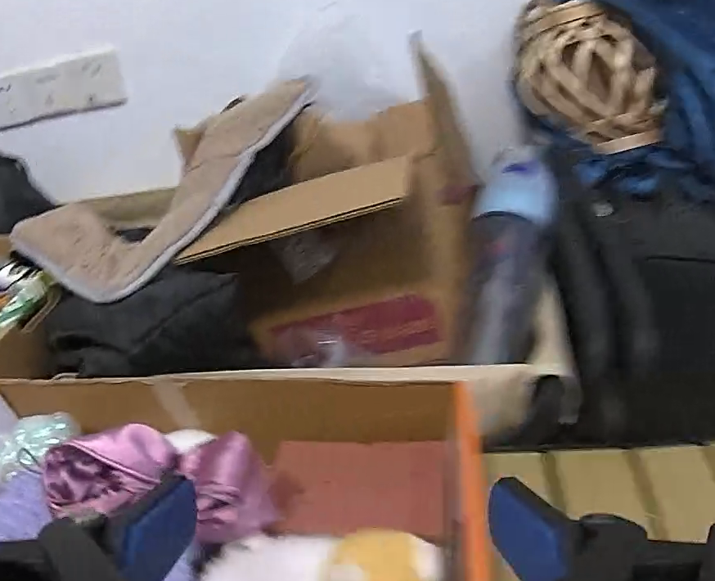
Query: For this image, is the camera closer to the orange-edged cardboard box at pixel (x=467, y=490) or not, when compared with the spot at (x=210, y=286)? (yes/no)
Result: yes
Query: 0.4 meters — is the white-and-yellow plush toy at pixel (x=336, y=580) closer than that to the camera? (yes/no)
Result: yes
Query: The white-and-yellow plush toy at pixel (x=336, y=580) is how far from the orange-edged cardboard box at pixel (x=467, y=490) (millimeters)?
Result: 73 millimeters
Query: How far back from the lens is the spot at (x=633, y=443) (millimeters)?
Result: 372 millimeters
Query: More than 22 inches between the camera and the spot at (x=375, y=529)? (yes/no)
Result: no
